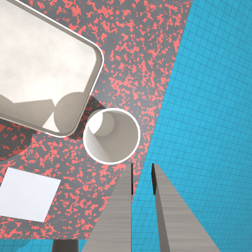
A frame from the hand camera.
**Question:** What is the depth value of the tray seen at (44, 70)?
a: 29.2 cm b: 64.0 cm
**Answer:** a: 29.2 cm

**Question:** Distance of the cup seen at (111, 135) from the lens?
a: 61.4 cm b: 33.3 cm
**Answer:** b: 33.3 cm

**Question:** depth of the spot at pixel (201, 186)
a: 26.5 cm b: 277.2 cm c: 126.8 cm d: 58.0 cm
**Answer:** c: 126.8 cm

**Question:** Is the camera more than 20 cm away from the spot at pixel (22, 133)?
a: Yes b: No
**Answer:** a: Yes

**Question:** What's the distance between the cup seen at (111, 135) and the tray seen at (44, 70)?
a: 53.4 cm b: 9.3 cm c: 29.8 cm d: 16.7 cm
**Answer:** d: 16.7 cm

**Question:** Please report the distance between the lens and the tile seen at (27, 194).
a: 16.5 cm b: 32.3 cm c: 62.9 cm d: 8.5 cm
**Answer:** b: 32.3 cm

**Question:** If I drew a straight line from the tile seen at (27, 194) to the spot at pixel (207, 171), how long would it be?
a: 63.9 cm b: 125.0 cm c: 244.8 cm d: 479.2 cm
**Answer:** b: 125.0 cm

